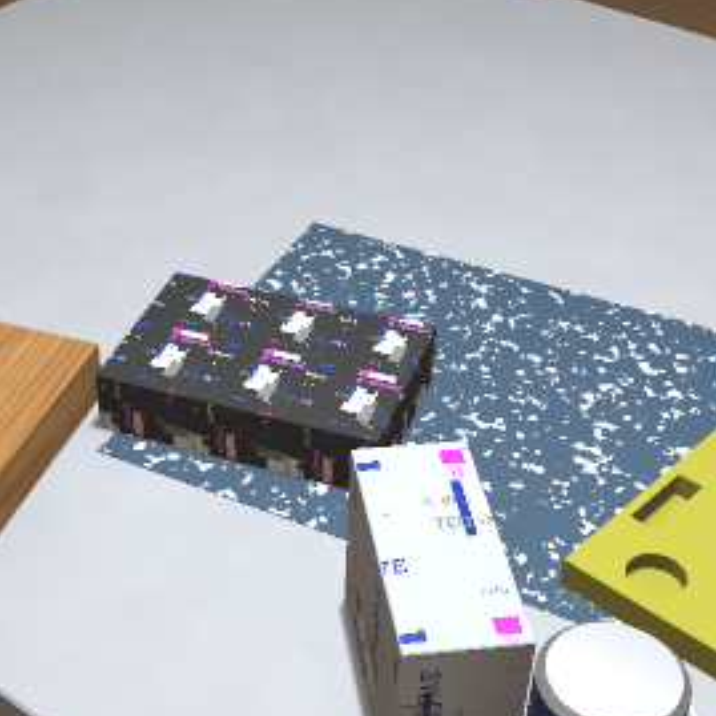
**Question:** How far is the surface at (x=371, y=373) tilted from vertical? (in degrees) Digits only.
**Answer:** 90

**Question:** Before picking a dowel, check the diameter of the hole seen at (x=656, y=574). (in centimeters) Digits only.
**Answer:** 3.4

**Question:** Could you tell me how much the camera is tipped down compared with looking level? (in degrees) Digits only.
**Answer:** 37

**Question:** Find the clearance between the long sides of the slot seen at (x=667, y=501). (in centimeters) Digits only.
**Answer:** 1.7

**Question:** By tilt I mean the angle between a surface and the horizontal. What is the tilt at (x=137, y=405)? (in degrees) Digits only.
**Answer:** 90

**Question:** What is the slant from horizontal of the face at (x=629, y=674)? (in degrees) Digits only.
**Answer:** 0

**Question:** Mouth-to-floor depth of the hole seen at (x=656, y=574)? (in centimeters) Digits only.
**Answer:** 1.2

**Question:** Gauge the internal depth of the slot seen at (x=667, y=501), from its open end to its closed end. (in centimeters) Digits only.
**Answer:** 1.6

